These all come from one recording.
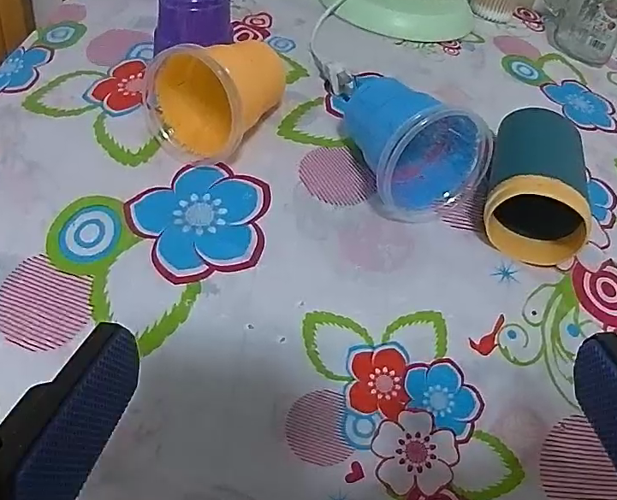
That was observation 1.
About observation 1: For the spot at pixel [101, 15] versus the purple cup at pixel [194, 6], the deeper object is the spot at pixel [101, 15].
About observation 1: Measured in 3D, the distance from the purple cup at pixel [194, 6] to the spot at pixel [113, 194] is 6 inches.
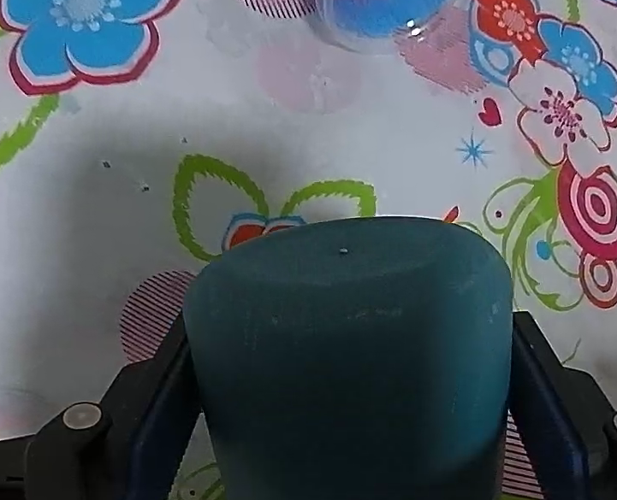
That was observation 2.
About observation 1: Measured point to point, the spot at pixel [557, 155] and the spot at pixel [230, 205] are 8 inches apart.
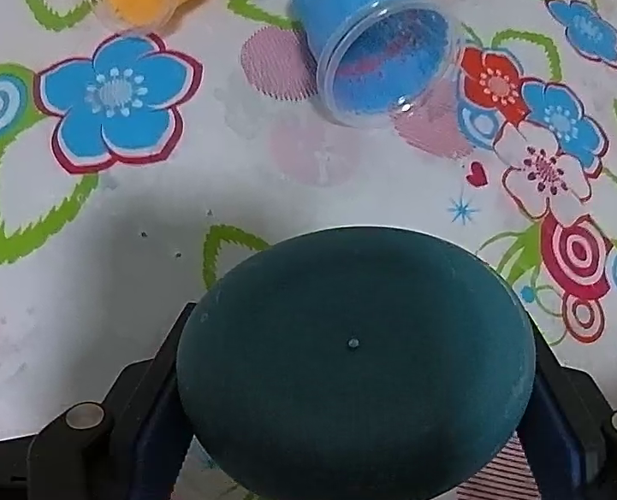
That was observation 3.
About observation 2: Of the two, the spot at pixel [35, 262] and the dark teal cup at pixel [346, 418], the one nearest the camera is the dark teal cup at pixel [346, 418].
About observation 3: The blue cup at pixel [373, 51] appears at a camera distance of 11 inches.
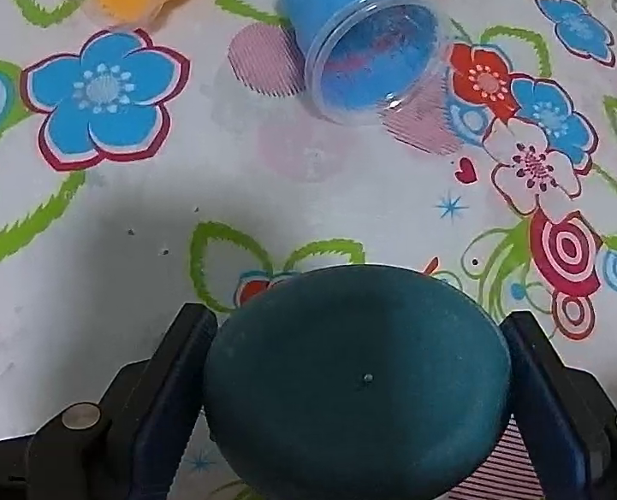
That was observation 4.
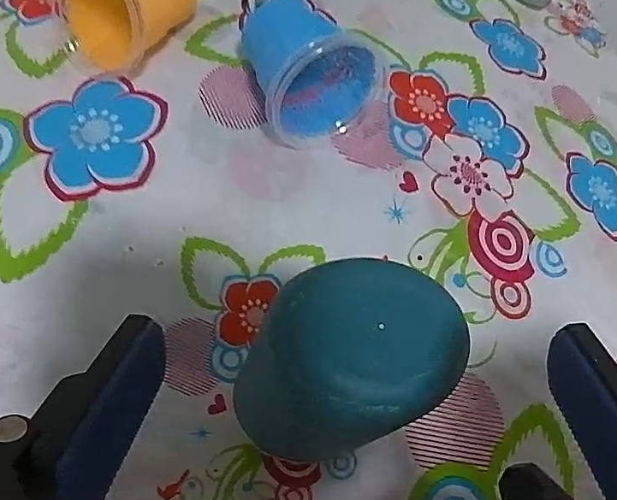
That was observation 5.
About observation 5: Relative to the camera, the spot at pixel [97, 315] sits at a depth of 9 inches.
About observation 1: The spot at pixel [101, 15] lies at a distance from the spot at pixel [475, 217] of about 16 inches.
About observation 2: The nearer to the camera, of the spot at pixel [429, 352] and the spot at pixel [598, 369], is the spot at pixel [429, 352].
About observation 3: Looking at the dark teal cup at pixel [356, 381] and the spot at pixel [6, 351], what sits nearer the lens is the dark teal cup at pixel [356, 381].
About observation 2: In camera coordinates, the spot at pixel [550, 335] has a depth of 8 inches.
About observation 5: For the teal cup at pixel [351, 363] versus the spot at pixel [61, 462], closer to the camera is the spot at pixel [61, 462].
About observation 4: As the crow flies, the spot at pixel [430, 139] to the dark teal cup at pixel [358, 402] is 9 inches.
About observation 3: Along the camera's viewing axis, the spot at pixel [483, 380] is 3 inches out.
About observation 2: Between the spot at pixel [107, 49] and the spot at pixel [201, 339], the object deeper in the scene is the spot at pixel [107, 49].
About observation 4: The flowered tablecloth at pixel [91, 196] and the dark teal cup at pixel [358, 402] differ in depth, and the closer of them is the dark teal cup.
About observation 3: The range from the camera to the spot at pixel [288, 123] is 10 inches.
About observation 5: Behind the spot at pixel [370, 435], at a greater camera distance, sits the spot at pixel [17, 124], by 5 inches.
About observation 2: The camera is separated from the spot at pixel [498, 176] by 9 inches.
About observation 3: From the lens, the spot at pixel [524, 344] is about 3 inches away.
